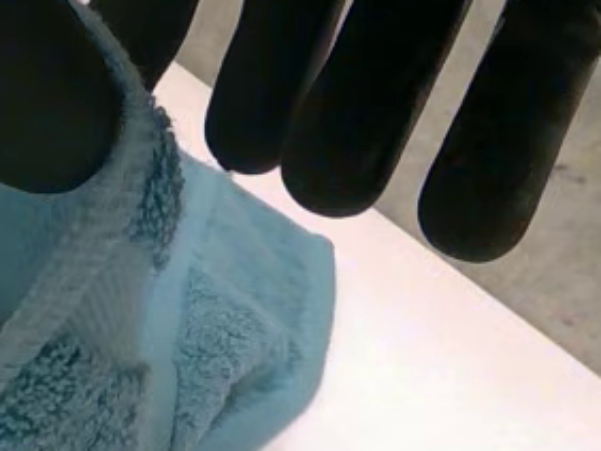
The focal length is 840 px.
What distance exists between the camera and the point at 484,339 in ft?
1.919

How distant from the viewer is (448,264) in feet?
2.181

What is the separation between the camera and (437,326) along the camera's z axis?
550mm

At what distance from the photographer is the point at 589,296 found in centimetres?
66.1

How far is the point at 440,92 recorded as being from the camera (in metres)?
0.647

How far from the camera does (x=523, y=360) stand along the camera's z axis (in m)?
0.595

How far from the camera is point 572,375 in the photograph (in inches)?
24.73

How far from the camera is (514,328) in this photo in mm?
640

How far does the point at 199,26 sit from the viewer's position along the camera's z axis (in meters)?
0.671
